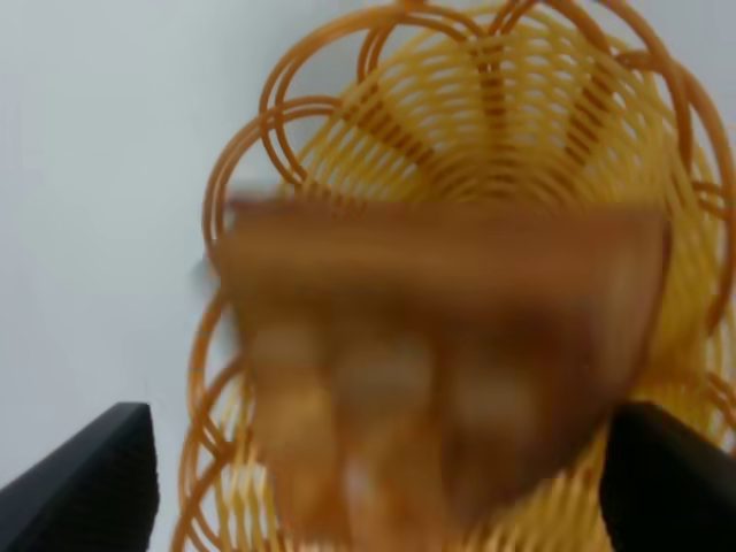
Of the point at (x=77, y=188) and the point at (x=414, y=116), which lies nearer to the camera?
the point at (x=414, y=116)
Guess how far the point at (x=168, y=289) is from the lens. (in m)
0.194 m
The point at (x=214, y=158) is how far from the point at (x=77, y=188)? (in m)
0.046 m
